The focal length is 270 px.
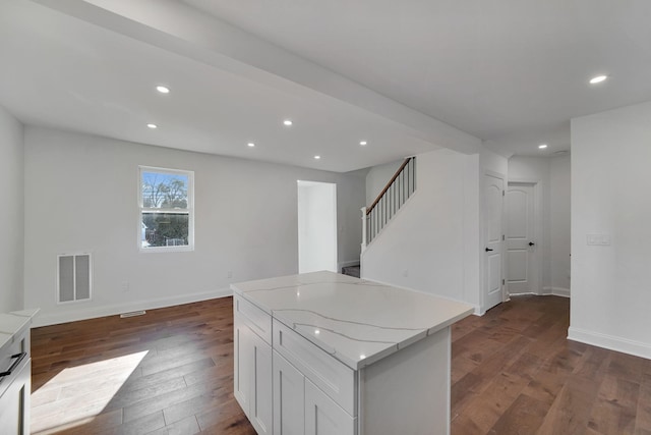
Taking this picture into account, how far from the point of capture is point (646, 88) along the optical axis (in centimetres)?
225

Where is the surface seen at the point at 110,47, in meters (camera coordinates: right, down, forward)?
(-1.38, -1.09, 1.71)

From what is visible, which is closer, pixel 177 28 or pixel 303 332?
pixel 303 332

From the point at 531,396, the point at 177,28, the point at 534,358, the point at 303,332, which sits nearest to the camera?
the point at 303,332

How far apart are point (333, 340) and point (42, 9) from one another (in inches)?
88.0

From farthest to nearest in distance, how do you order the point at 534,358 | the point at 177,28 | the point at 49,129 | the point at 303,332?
1. the point at 49,129
2. the point at 534,358
3. the point at 177,28
4. the point at 303,332

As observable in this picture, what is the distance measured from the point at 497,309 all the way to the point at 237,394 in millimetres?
3835

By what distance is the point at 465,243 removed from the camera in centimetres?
384

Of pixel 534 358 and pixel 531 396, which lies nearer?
pixel 531 396

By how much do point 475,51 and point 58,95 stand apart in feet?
11.3

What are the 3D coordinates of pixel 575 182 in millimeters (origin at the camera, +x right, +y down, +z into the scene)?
(2777, -385, 2963)

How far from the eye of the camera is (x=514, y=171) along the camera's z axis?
4.72 meters

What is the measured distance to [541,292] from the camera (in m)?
4.75

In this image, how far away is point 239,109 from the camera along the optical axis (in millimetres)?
2680

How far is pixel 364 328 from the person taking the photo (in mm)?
1168

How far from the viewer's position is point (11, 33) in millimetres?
1593

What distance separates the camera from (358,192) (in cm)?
683

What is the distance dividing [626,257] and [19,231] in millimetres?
6597

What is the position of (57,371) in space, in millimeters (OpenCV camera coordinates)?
(-2391, 1370, 2377)

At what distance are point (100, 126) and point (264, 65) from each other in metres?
2.83

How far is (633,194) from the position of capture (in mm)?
2623

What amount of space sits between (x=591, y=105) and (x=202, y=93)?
3663 mm
